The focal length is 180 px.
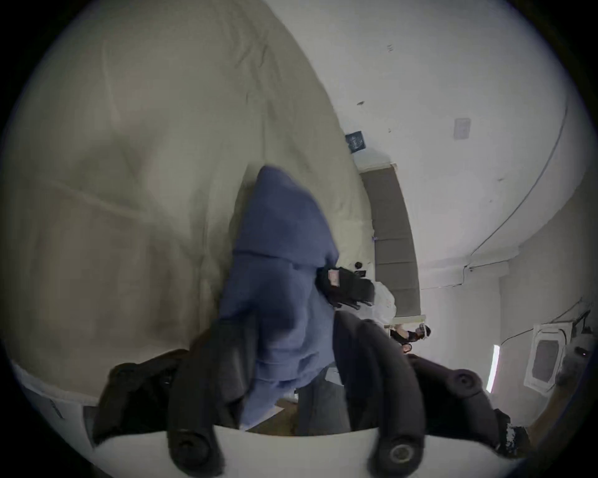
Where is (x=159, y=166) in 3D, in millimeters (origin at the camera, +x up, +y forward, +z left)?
(42, 75, 80)

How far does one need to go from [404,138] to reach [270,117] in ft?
4.398

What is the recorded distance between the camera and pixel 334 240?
37.8 cm

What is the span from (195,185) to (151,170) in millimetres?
32

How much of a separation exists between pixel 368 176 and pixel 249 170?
4.500ft

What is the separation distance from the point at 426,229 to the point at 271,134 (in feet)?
9.639

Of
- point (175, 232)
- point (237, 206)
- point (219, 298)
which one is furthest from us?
point (237, 206)

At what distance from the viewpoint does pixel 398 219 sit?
1067mm

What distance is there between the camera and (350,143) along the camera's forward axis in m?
1.180

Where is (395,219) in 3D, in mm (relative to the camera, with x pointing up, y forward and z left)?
(135, 1075, -650)

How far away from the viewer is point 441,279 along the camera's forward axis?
4.136 m

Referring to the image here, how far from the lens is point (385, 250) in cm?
102.8

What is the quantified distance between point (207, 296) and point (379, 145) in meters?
1.476

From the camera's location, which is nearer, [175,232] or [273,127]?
[175,232]

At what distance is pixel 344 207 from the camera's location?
51.9cm

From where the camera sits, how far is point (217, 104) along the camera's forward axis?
4.41 inches

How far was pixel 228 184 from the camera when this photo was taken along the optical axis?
125 millimetres

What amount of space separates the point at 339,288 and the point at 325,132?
454 millimetres

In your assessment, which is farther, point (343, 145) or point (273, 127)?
point (343, 145)

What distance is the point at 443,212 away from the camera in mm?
1819

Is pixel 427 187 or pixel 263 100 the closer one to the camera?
pixel 263 100

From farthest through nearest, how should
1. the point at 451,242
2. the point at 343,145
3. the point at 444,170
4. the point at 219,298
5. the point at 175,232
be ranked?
1. the point at 451,242
2. the point at 444,170
3. the point at 343,145
4. the point at 219,298
5. the point at 175,232

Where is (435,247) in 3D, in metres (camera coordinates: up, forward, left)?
(-0.155, 2.946, -2.812)
